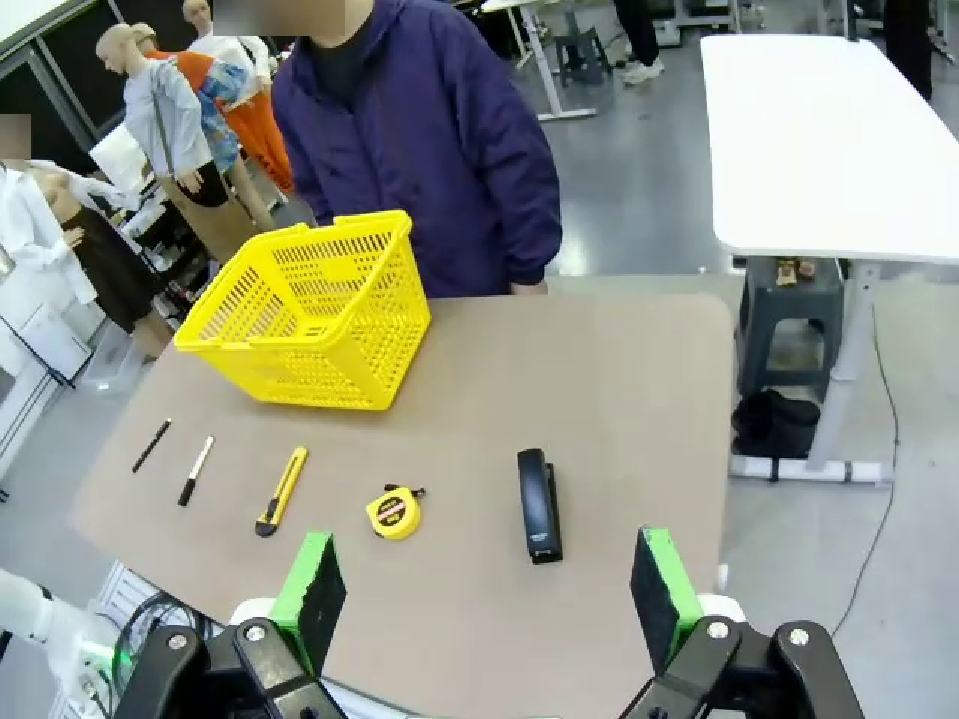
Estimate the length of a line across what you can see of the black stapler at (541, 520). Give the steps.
Actual size ≈ 12.1 cm
Opposite edges: (533, 448), (546, 561)
Apparent size = sqrt((546 - 533)^2 + (561 - 448)^2) = 114 px
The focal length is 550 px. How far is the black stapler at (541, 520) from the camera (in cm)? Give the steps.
Depth = focal length * actual size / apparent size = 550 * 12.1 / 114 = 58.4 cm
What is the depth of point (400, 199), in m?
0.802
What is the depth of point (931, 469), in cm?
118.0
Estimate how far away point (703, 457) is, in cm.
56.3
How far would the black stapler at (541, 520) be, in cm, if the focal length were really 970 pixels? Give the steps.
Depth = focal length * actual size / apparent size = 970 * 12.1 / 114 = 103.0 cm
